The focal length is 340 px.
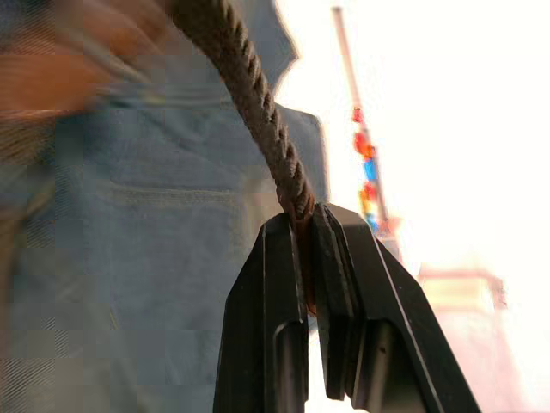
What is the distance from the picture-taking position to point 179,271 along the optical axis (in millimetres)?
252

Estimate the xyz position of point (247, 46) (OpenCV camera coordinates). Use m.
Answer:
(-0.006, -0.036, 0.076)

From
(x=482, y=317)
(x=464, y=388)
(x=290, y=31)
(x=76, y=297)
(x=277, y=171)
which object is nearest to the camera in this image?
(x=464, y=388)

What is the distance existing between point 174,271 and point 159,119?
4.43 inches

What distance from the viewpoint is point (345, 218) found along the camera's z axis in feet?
0.262

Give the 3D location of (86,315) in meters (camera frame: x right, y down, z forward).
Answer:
(-0.107, 0.064, 0.189)

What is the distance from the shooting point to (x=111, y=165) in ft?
0.695

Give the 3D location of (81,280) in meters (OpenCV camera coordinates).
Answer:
(-0.109, 0.043, 0.188)

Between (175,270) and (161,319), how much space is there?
35mm

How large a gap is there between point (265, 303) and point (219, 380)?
0.59 inches

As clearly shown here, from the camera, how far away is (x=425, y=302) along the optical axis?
0.063 meters

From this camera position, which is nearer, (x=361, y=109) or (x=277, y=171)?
(x=277, y=171)

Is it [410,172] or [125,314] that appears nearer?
[125,314]

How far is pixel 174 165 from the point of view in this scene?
25.6 centimetres

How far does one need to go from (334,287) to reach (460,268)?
75.1cm

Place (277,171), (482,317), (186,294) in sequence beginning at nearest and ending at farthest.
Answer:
1. (277,171)
2. (186,294)
3. (482,317)

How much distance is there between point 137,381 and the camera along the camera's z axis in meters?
0.212

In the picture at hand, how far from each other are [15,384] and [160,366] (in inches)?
3.36

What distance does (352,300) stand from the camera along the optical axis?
2.46 inches

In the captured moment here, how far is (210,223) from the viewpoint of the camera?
0.287 metres

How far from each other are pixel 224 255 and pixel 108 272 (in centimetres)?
11.1

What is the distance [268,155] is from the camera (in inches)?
3.26

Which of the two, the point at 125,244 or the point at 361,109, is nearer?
the point at 125,244
